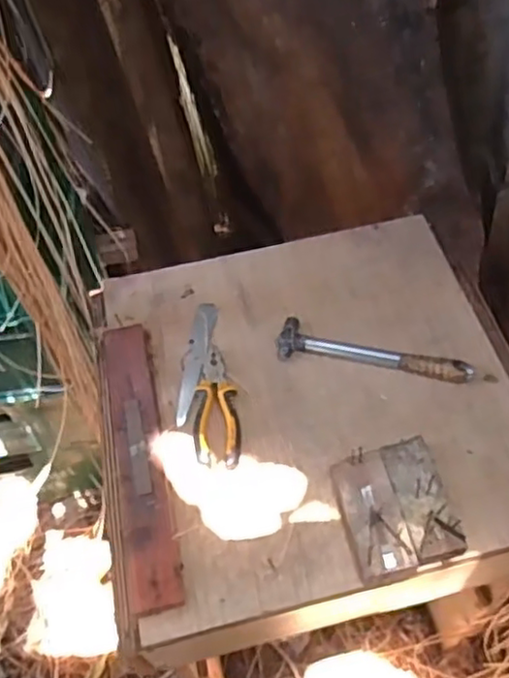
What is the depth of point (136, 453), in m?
0.711
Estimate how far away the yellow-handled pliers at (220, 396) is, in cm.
74.6
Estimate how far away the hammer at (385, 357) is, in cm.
77.9
